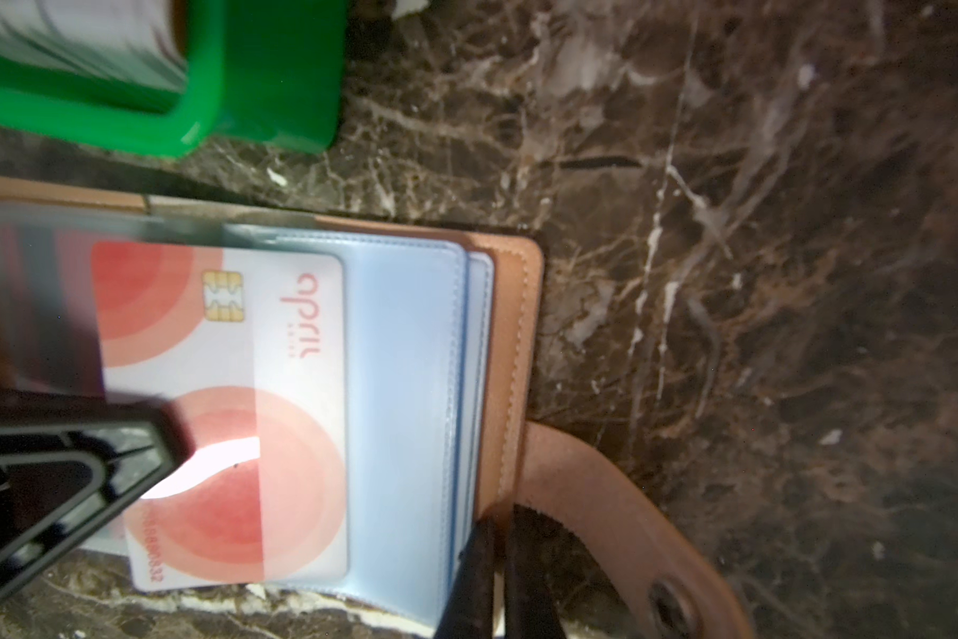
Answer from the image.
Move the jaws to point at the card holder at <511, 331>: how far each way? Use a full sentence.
0.1 inches to the right and 2.0 inches up should do it.
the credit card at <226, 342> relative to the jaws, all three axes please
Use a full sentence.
The credit card at <226, 342> is 2.4 inches to the left, 1.9 inches up and 0.4 inches forward.
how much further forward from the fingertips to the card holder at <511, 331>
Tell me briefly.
Around 0.4 inches to go.
